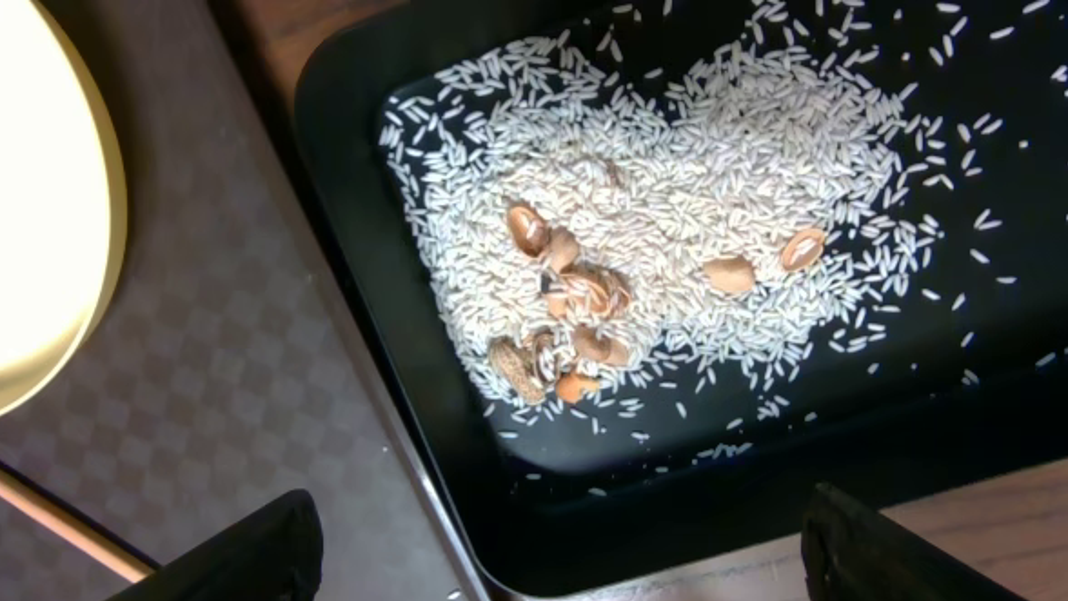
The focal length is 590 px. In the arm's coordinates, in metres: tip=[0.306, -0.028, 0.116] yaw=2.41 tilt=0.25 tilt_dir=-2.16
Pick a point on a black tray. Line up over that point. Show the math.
Black tray: at (912, 434)
Spot straight below the gripper: (563, 358)
Offset right in the image ≈ 0.126 m
Offset up in the image ≈ -0.025 m
Image right, in the arm's axes = (cos(yaw), sin(yaw)) = (cos(2.41), sin(2.41)) = (-0.744, 0.668)
Image up, in the arm's axes = (-sin(yaw), cos(yaw)) = (-0.668, -0.744)
Move = offset right · image right + offset up · image up = 0.126 · (-0.744, 0.668) + (-0.025) · (-0.668, -0.744) = (-0.077, 0.103) m
Target = tip + move = (0.306, -0.028) + (-0.077, 0.103) = (0.229, 0.075) m
Distance to move = √((-0.077)² + 0.103²) = 0.129 m
Lined up before moving (within 0.02 m)? 0.129 ≥ 0.02, so no
